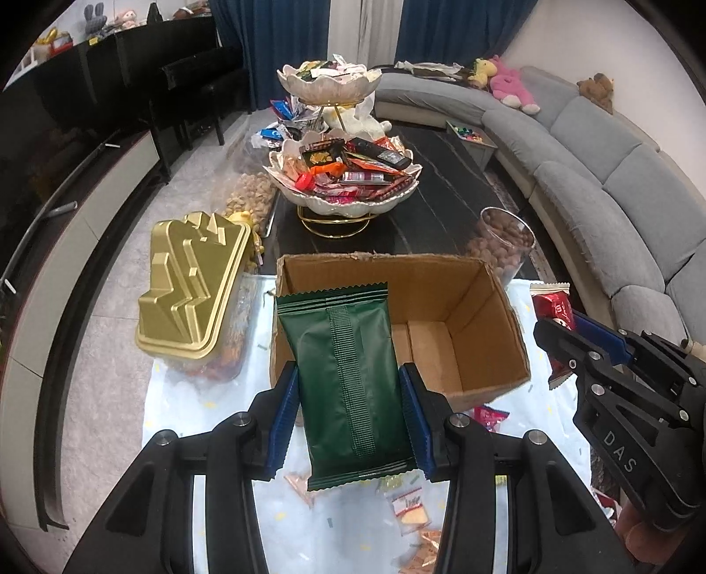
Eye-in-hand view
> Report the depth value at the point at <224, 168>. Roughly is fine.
0.39 metres
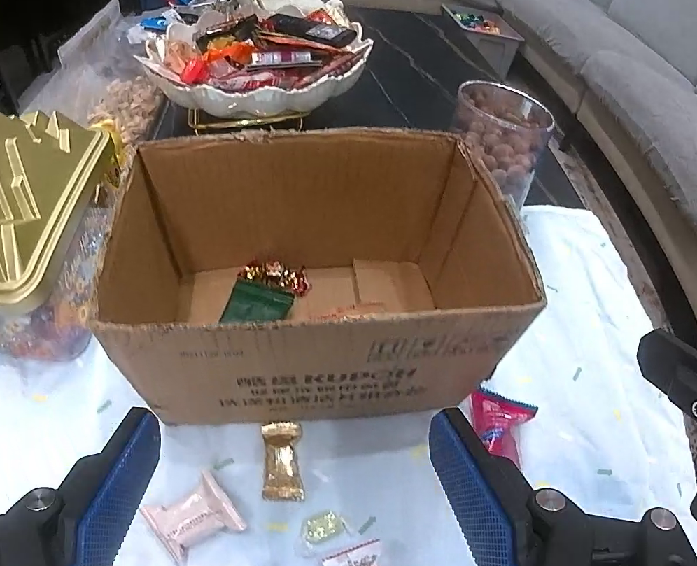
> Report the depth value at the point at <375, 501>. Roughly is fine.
0.28 metres
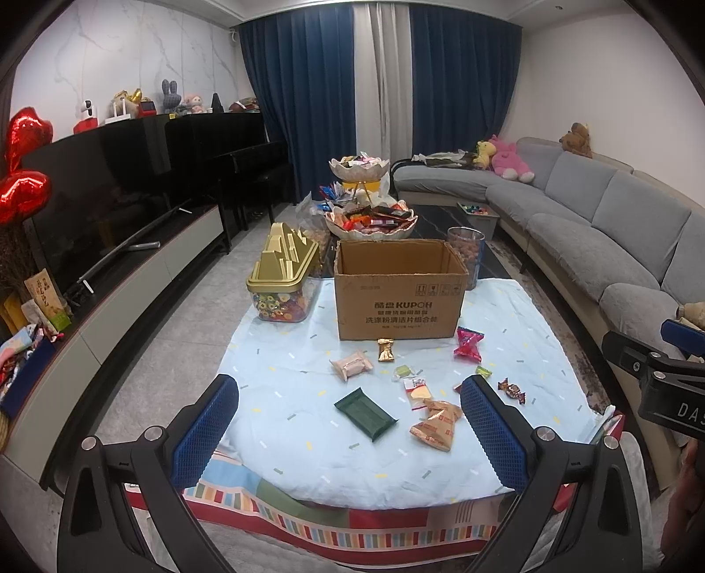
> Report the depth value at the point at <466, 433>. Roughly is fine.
0.35 metres
